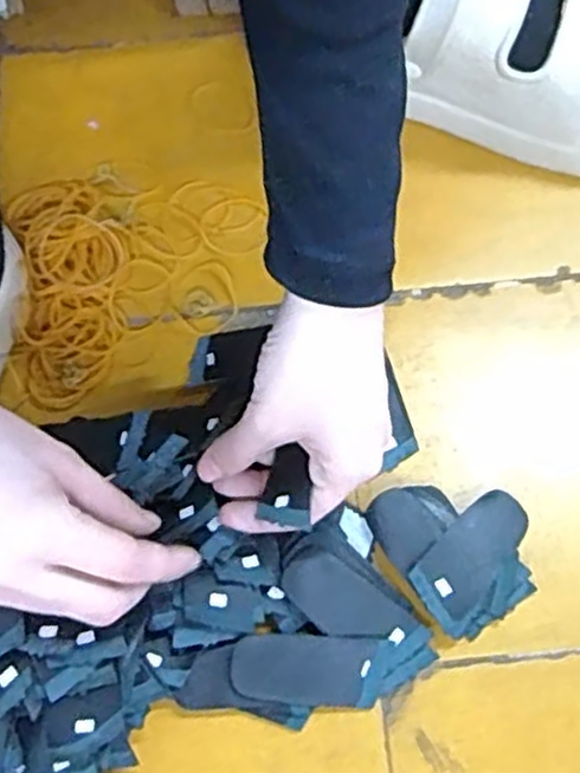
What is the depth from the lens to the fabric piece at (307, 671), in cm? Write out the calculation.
Edges: (230, 666), (380, 675)
Real size parallel to the image plane ~ 7.2 cm
Apparent size = sqrt((380 - 230)**2 + (675 - 666)**2) = 150 px
Focal length ~ 840 px
Depth = focal length * real size / apparent size = 840 * 7.2 / 150 = 40.3 cm
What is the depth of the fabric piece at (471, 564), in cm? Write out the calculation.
Edges: (422, 602), (527, 516)
Real size parallel to the image plane ~ 6.8 cm
Apparent size = sqrt((527 - 422)**2 + (602 - 516)**2) = 136 px
Depth = focal length * real size / apparent size = 840 * 6.8 / 136 = 42.0 cm
